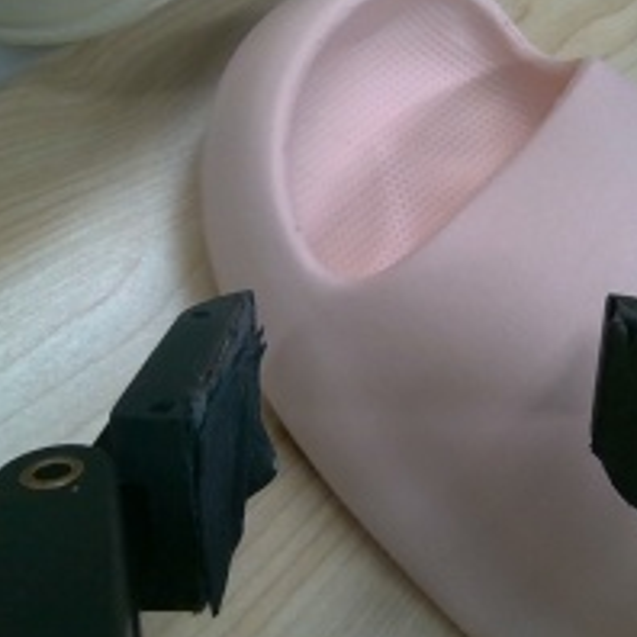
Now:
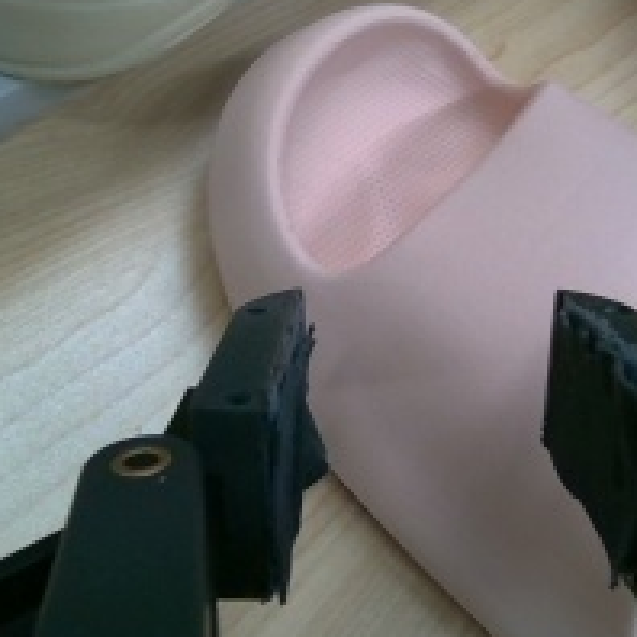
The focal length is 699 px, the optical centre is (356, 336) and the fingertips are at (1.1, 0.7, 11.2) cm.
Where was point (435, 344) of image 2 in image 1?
[464, 367]
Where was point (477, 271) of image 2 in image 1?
[515, 284]
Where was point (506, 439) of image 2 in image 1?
[535, 452]
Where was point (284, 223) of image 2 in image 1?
[289, 220]
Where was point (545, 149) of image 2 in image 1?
[591, 141]
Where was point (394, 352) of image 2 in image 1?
[414, 373]
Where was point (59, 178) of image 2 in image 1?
[30, 157]
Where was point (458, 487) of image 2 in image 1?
[472, 506]
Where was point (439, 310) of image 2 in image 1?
[469, 328]
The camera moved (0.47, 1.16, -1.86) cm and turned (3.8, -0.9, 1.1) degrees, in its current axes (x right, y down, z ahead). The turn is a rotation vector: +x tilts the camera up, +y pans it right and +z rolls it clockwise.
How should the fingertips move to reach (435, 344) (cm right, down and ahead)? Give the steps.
Same point in image 1: (464, 367)
Lens distortion: small
Corrected for the turn = (464, 367) rotated by (-3.8, 0.9, -1.1) degrees = (477, 412)
Parallax in y = 412 - 344 = 68 px
Pixels from centre = 412 - 336 = 76 px
Depth = (focal length * move down - pixels from centre * move ahead) / parallax = (699 * 1.16 - 76 * (-1.86)) / 68 = (810.84 - (-141.36)) / 68 = 952.2 / 68 = 14.0 cm
Right of the camera = (x - centre x) * depth / focal length = (435 - 356) * 14.0 / 699 = 1.6 cm
Down from the camera = (y - centre y) * depth / focal length = (344 - 336) * 14.0 / 699 = 0.2 cm
From the fingertips = (right, down, depth) - fingertips = (1.6, 0.2, 14.0) - (1.1, 0.7, 11.2) = (0.5, -0.5, 2.8) cm
Would closing now pinch that exact spot? no
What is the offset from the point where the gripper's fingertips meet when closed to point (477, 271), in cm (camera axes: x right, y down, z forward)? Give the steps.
Same point in image 1: (515, 284)
Lens distortion: small
Corrected for the turn = (515, 284) rotated by (-3.8, 0.9, -1.1) degrees = (526, 327)
Parallax in y = 327 - 271 = 56 px
Pixels from centre = 327 - 336 = -9 px
Depth = (focal length * move down - pixels from centre * move ahead) / parallax = (699 * 1.16 - (-9) * (-1.86)) / 56 = (810.84 - 16.74) / 56 = 794.1 / 56 = 14.2 cm
Right of the camera = (x - centre x) * depth / focal length = (477 - 356) * 14.2 / 699 = 2.5 cm
Down from the camera = (y - centre y) * depth / focal length = (271 - 336) * 14.2 / 699 = -1.3 cm
From the fingertips = (right, down, depth) - fingertips = (2.5, -1.3, 14.2) - (1.1, 0.7, 11.2) = (1.4, -2.0, 3.0) cm
Would closing now pinch that exact spot? no
